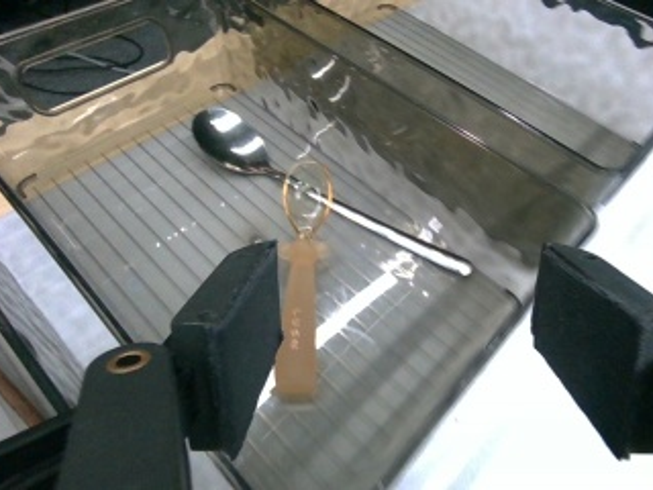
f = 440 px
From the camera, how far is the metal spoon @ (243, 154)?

26.5 cm

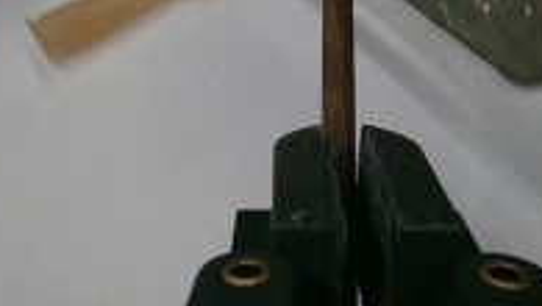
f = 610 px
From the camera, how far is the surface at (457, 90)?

21.5 cm

